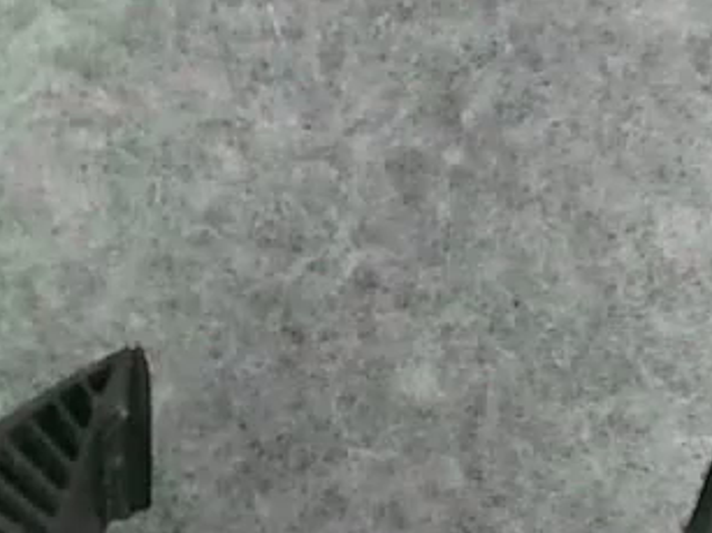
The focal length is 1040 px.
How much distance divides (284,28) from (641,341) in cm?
6.4

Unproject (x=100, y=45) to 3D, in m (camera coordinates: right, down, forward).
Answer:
(-0.033, -0.029, 0.132)

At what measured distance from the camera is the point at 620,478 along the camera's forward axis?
146 mm

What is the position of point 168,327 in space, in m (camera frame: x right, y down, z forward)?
(-0.024, 0.008, 0.133)

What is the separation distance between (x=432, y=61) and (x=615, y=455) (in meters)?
0.058

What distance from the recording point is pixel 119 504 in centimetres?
11.2

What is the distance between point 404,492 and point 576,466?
0.024 meters

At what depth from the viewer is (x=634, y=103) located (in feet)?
0.489

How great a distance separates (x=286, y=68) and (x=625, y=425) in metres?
0.066

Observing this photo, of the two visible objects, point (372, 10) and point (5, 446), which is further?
point (372, 10)

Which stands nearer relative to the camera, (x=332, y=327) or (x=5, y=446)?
(x=5, y=446)

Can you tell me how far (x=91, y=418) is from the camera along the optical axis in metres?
0.109

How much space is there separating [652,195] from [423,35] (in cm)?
3.9

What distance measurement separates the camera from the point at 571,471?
0.145 metres

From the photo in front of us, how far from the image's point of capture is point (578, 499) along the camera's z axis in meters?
0.145

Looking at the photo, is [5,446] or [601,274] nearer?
[5,446]

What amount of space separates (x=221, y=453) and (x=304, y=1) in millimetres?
61

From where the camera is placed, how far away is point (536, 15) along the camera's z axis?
0.480 ft

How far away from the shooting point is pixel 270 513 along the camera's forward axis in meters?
0.135

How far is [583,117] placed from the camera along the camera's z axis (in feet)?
0.484

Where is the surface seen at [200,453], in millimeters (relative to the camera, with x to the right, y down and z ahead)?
(-20, 24, 133)
